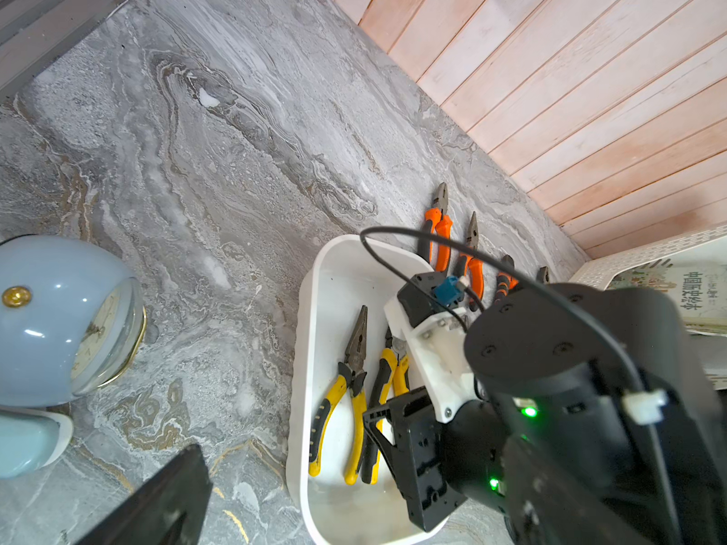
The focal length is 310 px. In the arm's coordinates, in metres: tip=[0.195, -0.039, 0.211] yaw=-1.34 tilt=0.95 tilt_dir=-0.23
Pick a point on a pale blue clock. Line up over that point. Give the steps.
Pale blue clock: at (35, 321)
Going straight down, the gripper lands at: (230, 418)
Offset right in the picture ≈ -0.110 m
Offset up in the picture ≈ 0.047 m
Picture right, in the arm's axes = (cos(yaw), sin(yaw)) = (cos(-1.34), sin(-1.34)) = (0.229, -0.973)
Picture up, in the arm's axes = (-sin(yaw), cos(yaw)) = (0.973, 0.229)
Move = offset right * picture right + offset up * picture up = -0.110 * (0.229, -0.973) + 0.047 * (0.973, 0.229) = (0.021, 0.118) m
Target = tip + move = (0.195, -0.039) + (0.021, 0.118) = (0.216, 0.079) m
Distance to move = sqrt(0.021^2 + 0.118^2) = 0.120 m
Lined up already (within 0.02 m)? 0.120 >= 0.02, so no
